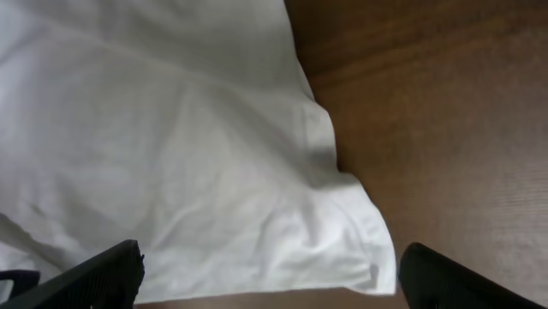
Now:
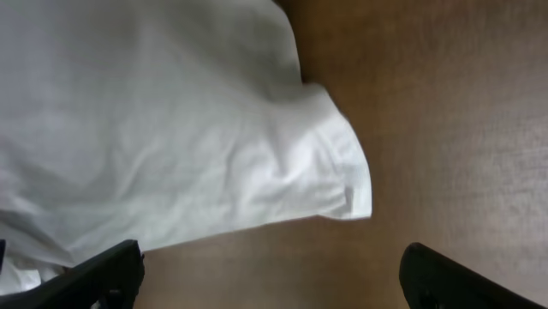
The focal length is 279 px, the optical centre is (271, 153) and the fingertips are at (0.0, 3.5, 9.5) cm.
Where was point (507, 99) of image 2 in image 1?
[524, 203]
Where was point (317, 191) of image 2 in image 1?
[343, 265]
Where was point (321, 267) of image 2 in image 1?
out of view
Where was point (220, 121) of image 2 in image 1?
[259, 193]
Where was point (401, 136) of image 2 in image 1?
[425, 223]
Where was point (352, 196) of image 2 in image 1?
[377, 273]
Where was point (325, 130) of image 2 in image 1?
[356, 212]
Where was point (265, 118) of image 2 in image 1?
[301, 195]
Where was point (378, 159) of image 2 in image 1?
[403, 241]
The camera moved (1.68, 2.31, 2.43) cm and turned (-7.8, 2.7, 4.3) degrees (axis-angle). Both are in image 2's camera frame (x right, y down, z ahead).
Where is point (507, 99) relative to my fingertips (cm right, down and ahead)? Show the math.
Same point in image 1: (524, 203)
Lens distortion: small
Corrected for the turn = (524, 203) rotated by (7.8, -2.7, -4.3) degrees = (500, 146)
Parallax in y = 146 − 99 = 47 px
Pixels from centre = 146 − 153 = -7 px
Depth = (focal length × move down − pixels from centre × move ahead) / parallax = (279 × 2.31 − (-7) × 2.43) / 47 = (644.49 − (-17.01)) / 47 = 661.5 / 47 = 14.1 cm
Right of the camera ≈ 12.1 cm
Down from the camera ≈ -2.7 cm
From the fingertips = (right, down, depth) − fingertips = (12.1, -2.7, 14.1) − (0.0, 3.5, 9.5) = (12.1, -6.2, 4.6) cm
Is that point where the fingertips would close? no
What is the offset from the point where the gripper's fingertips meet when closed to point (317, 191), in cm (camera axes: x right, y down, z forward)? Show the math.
Same point in image 1: (343, 265)
Lens distortion: small
Corrected for the turn = (343, 265) rotated by (7.8, -2.7, -4.3) degrees = (333, 217)
Parallax in y = 217 − 191 = 26 px
Pixels from centre = 217 − 153 = 64 px
Depth = (focal length × move down − pixels from centre × move ahead) / parallax = (279 × 2.31 − 64 × 2.43) / 26 = (644.49 − 155.52) / 26 = 488.97 / 26 = 18.8 cm
Right of the camera = (x − centre x) × depth / focal length = (317 − 271) × 18.8 / 279 = 3.1 cm
Down from the camera = (y − centre y) × depth / focal length = (191 − 153) × 18.8 / 279 = 2.6 cm
From the fingertips = (right, down, depth) − fingertips = (3.1, 2.6, 18.8) − (0.0, 3.5, 9.5) = (3.1, -0.9, 9.3) cm
Is that point where the fingertips would close? no
